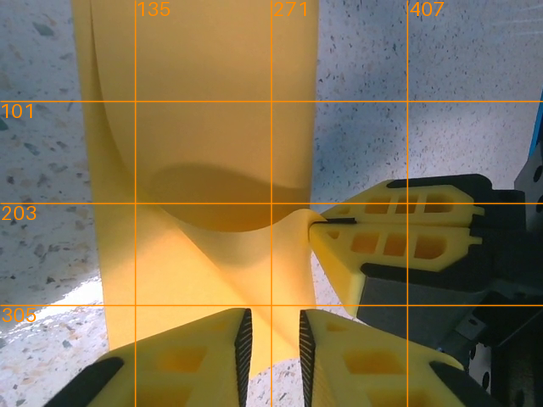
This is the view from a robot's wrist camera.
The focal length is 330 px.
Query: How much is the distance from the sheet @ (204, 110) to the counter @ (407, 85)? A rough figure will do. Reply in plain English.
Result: Around 0.15 m, point to point.
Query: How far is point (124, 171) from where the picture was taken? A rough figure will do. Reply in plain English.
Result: Roughly 0.10 m.
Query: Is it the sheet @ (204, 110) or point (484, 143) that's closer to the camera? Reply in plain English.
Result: It's the sheet @ (204, 110).
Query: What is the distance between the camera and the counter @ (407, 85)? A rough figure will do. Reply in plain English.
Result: I'd say 0.21 m.
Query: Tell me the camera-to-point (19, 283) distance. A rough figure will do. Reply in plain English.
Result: Approximately 0.09 m.
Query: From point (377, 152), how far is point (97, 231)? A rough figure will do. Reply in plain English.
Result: roughly 0.16 m
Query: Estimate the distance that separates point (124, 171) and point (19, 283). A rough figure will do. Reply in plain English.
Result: roughly 0.04 m
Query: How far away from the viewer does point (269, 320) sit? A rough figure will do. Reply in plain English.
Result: Approximately 0.16 m.
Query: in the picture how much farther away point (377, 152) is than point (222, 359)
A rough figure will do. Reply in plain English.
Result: Estimated 0.14 m.
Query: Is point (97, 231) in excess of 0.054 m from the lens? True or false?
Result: True
